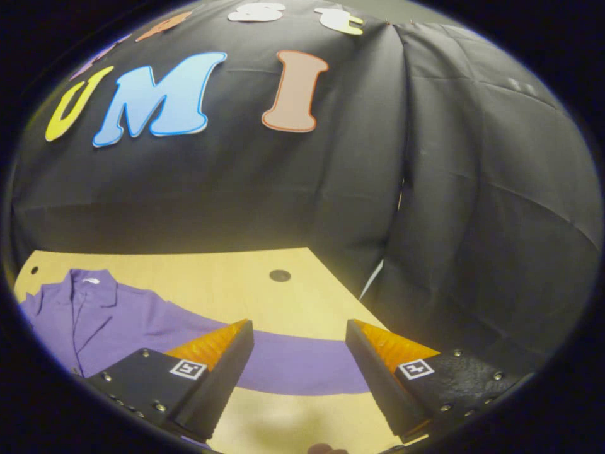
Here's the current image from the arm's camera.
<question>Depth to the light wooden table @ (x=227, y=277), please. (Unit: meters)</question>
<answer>0.391 m.</answer>
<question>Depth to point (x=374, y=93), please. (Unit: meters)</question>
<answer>0.500 m.</answer>
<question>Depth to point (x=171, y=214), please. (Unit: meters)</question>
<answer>0.505 m.</answer>
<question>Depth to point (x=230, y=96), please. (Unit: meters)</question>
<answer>0.422 m.</answer>
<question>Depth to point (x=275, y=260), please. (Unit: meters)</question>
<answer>0.479 m.</answer>
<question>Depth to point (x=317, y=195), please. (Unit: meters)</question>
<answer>0.660 m.</answer>
